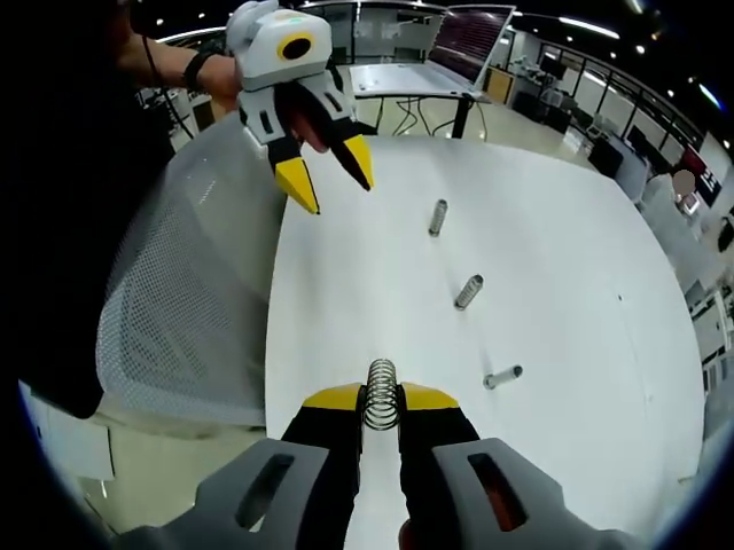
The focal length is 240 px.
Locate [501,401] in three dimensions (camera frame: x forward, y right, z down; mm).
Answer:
(215, 136, 132)

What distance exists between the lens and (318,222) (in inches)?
13.51

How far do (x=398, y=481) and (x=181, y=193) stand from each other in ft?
1.327

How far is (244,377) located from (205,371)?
0.183 feet

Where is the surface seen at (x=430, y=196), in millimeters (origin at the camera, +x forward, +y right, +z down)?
(382, 91, -140)

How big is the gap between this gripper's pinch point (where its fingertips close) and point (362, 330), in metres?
0.135

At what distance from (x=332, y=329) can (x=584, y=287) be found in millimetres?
400

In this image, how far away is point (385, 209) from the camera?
0.361 metres

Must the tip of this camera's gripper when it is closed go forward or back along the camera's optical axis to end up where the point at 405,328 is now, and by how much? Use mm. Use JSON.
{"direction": "forward", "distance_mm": 135}

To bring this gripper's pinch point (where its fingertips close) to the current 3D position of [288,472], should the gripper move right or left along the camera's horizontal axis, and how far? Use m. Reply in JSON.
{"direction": "left", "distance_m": 0.026}

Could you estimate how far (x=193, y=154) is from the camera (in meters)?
0.225

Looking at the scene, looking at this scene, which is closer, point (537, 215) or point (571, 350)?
point (571, 350)

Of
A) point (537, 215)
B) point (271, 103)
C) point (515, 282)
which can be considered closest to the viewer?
point (271, 103)

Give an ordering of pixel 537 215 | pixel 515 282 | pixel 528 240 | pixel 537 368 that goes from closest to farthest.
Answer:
1. pixel 537 368
2. pixel 515 282
3. pixel 528 240
4. pixel 537 215

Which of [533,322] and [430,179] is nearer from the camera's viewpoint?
[533,322]

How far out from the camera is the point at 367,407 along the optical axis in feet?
0.345

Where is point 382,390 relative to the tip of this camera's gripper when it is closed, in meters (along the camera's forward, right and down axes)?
(-0.007, -0.001, -0.004)

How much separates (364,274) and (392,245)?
59 mm

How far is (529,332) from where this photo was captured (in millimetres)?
257

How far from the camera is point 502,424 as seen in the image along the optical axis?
0.658ft

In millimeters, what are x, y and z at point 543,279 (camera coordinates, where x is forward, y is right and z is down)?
(301, 249, -2)

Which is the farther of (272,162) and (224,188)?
(224,188)

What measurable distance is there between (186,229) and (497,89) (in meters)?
5.370

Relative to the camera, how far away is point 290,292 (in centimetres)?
28.1

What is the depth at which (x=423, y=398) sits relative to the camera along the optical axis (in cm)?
9.2

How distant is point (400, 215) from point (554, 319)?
10.68 inches

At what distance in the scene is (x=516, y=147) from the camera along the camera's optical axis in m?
2.213
